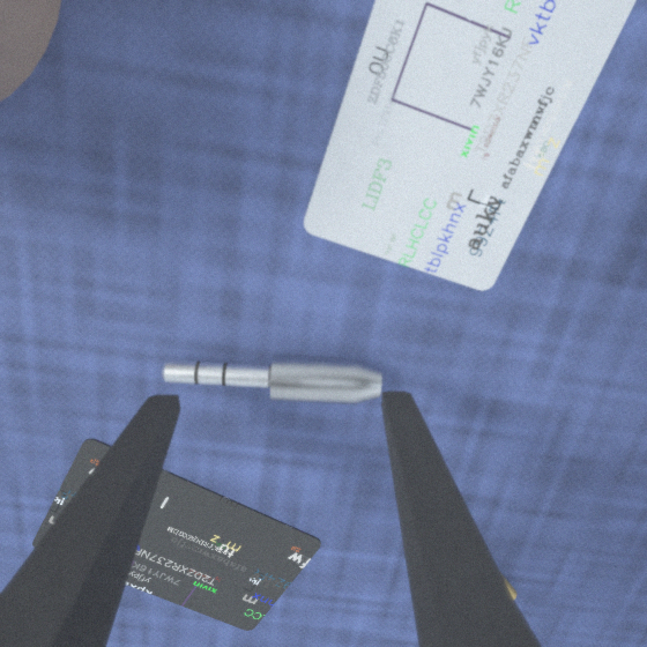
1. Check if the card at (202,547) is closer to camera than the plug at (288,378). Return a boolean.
false
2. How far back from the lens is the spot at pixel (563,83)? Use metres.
0.118 m
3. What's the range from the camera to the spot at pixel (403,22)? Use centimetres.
11.3 cm
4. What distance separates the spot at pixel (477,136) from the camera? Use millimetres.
123 mm
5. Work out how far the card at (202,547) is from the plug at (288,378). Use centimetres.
8.1 cm
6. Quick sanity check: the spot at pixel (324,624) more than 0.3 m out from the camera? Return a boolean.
false
